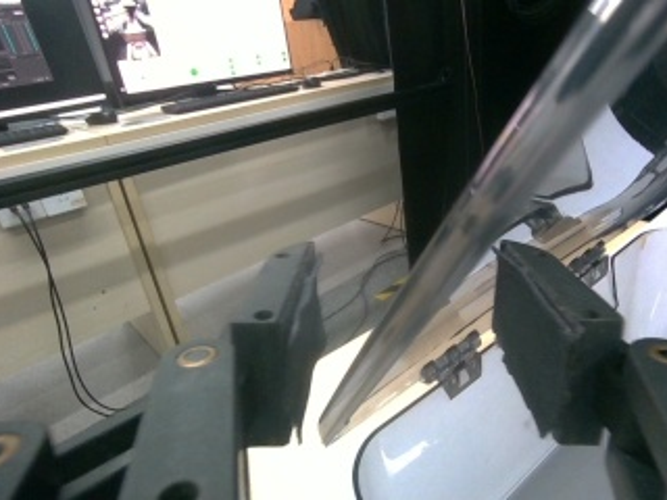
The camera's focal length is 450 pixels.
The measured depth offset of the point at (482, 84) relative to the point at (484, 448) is 108 cm.
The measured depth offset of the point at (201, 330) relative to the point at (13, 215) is 55 cm.
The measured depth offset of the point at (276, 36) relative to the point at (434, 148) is 25 cm.
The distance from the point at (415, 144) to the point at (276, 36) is 69 cm.
